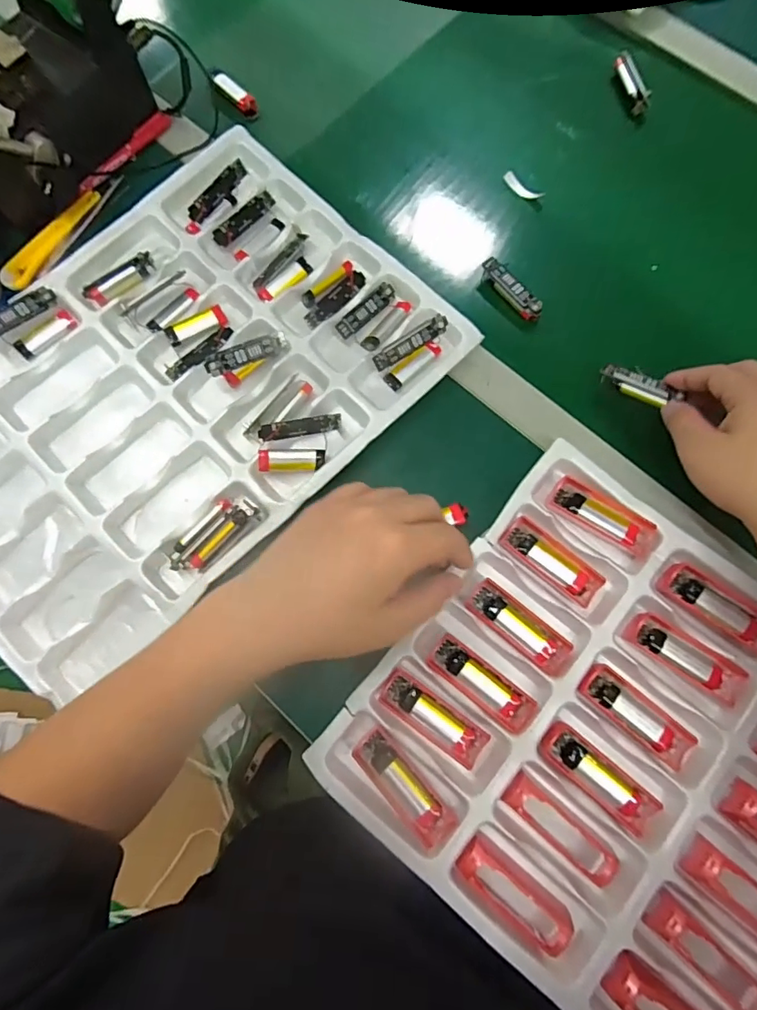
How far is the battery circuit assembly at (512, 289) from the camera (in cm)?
45.7
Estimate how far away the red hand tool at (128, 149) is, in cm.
50.0
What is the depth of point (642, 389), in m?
0.413
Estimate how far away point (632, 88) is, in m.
0.513
